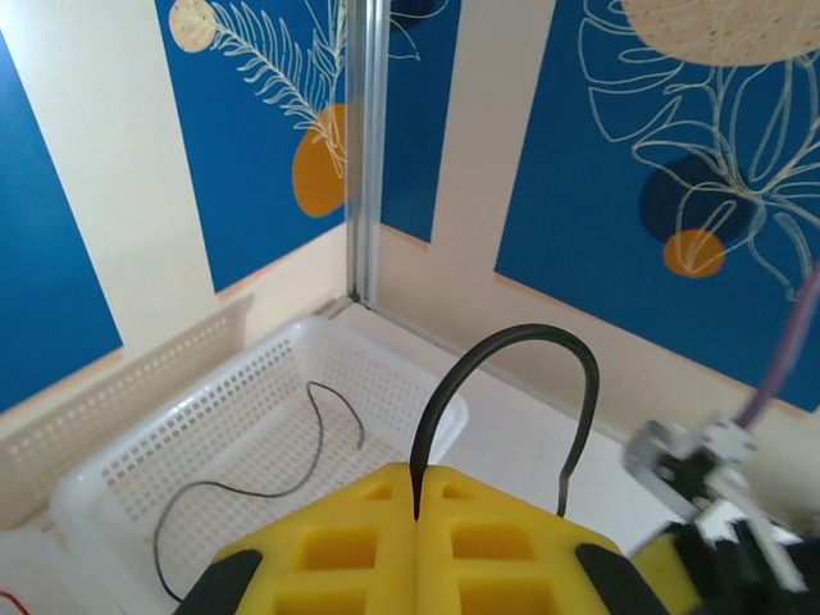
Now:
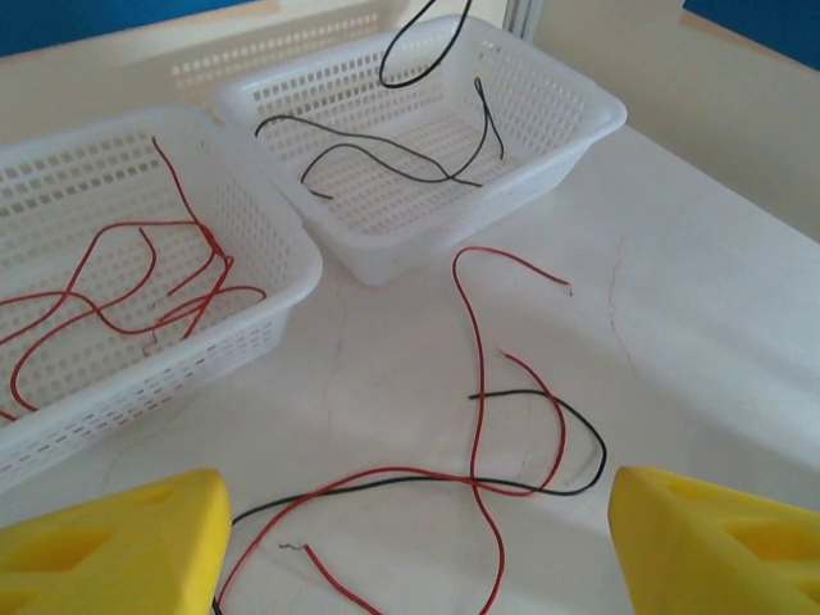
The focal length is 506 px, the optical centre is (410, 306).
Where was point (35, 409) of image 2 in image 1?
out of view
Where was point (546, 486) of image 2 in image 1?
out of view
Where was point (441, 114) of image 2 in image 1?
[302, 401]
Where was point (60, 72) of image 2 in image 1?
out of view
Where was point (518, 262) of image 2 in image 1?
hidden
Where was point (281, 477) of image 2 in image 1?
out of view
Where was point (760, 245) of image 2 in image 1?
[605, 478]
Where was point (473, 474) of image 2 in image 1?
out of view
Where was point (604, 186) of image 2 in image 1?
[464, 448]
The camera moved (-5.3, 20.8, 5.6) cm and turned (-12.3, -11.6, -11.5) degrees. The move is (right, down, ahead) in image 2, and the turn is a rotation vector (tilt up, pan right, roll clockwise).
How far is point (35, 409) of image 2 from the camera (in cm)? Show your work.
In image 1: out of view, so can't triangulate
Depth by eye ≈ 36.8 cm
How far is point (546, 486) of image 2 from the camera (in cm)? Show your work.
In image 1: out of view, so can't triangulate
Depth by eye ≈ 37.5 cm
